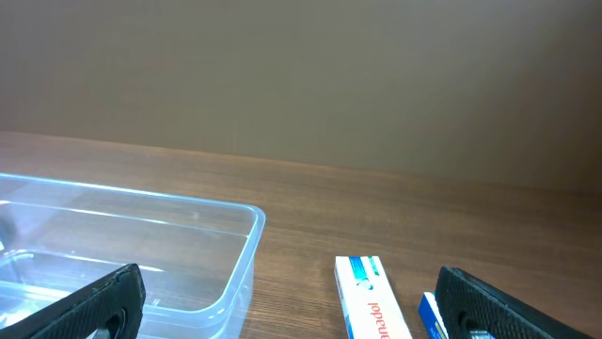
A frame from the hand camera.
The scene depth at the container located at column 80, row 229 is thirty-three centimetres.
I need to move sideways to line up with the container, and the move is twenty-four centimetres to the left.
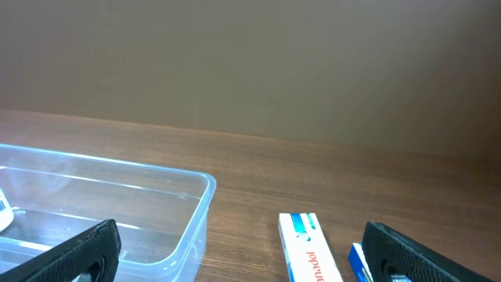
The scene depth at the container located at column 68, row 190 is thirty-three centimetres.
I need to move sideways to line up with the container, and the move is twenty-four centimetres to the left.
